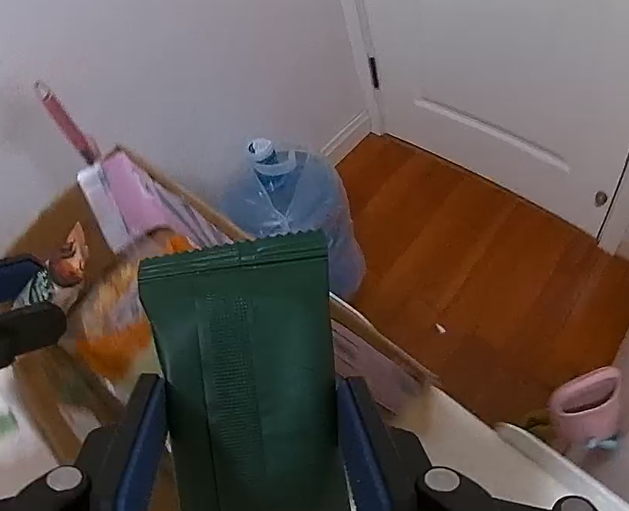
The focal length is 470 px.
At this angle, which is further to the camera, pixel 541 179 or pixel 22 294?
pixel 541 179

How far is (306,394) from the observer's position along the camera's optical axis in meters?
0.115

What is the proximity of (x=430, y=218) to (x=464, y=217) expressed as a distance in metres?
0.096

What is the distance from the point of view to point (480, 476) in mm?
257

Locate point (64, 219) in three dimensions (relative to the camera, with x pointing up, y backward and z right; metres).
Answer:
(0.032, -0.358, -0.209)

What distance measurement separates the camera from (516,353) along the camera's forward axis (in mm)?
1017

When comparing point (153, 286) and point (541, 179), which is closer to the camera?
point (153, 286)

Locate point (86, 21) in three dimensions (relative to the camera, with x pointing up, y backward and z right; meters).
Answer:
(0.433, -0.712, -0.399)

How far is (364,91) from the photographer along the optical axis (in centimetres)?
138.4

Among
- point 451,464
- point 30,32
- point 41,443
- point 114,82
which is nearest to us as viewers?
point 451,464

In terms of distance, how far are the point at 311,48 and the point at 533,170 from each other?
2.165ft

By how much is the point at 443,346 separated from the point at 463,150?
0.574 m

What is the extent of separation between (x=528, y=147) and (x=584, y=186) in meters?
0.176

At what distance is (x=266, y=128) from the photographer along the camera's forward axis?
1.189m

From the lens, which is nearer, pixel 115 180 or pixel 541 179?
pixel 115 180

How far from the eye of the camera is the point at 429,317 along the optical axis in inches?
43.84

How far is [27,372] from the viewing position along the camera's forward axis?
27.4 centimetres

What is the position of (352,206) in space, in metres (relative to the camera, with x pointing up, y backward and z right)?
(0.141, -1.360, 0.110)

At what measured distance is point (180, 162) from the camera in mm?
1039

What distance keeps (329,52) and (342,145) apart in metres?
0.320

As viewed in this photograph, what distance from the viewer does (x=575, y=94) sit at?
0.876 metres

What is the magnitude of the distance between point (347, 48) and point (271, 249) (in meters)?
1.279

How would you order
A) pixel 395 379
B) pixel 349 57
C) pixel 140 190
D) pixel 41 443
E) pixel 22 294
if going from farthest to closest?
1. pixel 349 57
2. pixel 140 190
3. pixel 41 443
4. pixel 395 379
5. pixel 22 294
